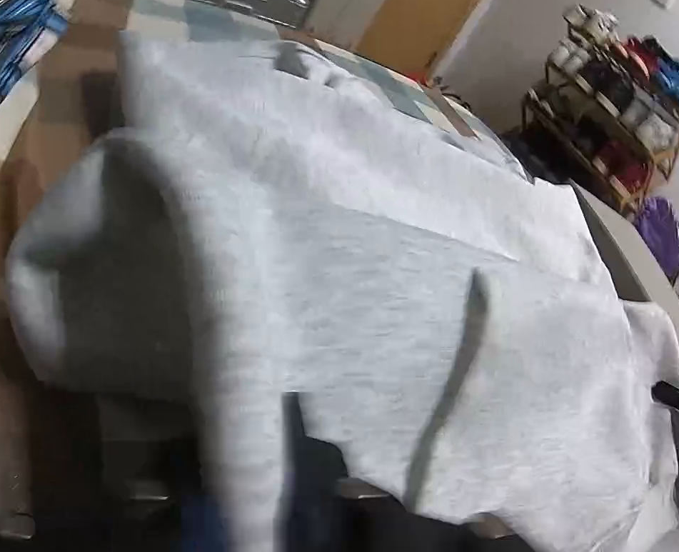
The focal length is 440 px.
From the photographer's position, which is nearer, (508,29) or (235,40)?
(235,40)

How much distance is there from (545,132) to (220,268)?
1.83 m

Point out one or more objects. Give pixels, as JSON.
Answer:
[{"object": "grey sweatshirt", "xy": [429, 267]}]

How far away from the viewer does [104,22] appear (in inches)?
12.88

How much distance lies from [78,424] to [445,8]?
8.203 ft

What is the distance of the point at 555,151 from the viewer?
155.3cm

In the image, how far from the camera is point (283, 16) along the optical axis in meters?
1.26

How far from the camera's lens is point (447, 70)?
2.33 metres

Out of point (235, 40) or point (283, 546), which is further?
point (235, 40)

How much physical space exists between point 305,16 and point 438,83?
36.93 inches

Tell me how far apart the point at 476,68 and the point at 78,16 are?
7.512 feet

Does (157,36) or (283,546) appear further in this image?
(157,36)

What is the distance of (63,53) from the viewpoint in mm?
260

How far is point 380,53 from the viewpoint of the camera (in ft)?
7.04

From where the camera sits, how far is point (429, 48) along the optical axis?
86.79 inches

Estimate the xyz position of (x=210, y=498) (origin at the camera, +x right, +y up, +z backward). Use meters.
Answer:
(-0.024, -0.044, -0.076)

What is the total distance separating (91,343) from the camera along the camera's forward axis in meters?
0.11

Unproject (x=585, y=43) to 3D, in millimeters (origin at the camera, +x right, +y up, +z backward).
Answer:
(999, 885, -1342)
